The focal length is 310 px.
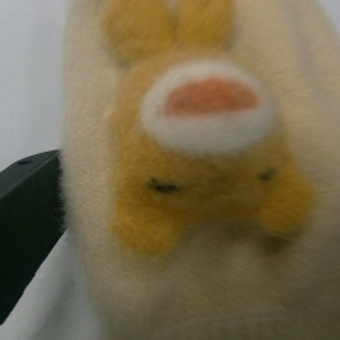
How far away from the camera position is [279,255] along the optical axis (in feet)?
0.262

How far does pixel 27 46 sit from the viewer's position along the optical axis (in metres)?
0.133

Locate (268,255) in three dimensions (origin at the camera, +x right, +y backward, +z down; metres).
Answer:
(0.026, -0.080, 0.023)

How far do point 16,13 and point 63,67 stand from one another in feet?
0.119

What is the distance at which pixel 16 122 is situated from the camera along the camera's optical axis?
125mm

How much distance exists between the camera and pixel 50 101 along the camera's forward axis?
126mm

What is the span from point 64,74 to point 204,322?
98mm

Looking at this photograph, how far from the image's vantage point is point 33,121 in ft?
0.408

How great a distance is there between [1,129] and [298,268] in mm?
116

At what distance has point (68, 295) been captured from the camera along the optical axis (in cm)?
10.7

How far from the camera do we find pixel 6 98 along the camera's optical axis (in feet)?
0.417

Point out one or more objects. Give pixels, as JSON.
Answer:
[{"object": "glove", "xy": [217, 176]}]

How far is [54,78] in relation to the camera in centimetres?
12.8

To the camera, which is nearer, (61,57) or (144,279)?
(144,279)

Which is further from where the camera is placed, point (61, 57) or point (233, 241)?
point (61, 57)

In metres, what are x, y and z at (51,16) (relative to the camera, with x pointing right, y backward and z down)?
(-0.050, -0.136, -0.066)

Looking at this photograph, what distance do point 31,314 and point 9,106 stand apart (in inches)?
3.04
